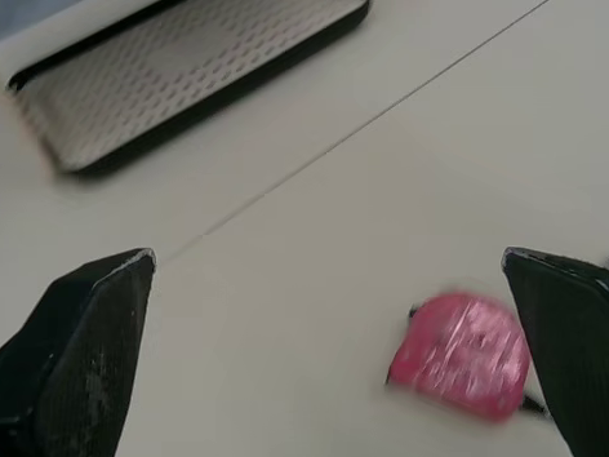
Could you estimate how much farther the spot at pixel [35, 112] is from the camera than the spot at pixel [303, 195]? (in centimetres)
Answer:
The spot at pixel [35, 112] sits 6.4 cm further back.
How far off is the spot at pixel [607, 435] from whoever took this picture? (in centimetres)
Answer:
It's roughly 7.3 cm from the lens.
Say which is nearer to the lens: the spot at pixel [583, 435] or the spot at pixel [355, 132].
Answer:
Pretty sure it's the spot at pixel [583, 435].
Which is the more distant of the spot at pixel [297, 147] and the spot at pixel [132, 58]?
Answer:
The spot at pixel [132, 58], it's more distant.
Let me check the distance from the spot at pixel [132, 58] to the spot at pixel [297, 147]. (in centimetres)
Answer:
Close to 18.7 cm.
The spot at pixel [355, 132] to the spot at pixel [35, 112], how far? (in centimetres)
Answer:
That's roughly 26.2 cm.
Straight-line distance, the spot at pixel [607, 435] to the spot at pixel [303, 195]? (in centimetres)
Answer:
They're about 27.4 cm apart.
